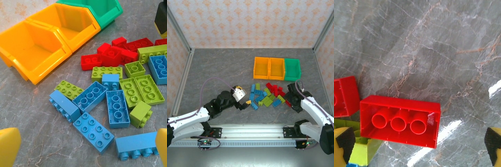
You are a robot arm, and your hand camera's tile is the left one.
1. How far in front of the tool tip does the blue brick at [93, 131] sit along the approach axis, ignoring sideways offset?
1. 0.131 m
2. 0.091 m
2.
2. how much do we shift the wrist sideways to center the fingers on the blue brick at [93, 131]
Right by 0.009 m.
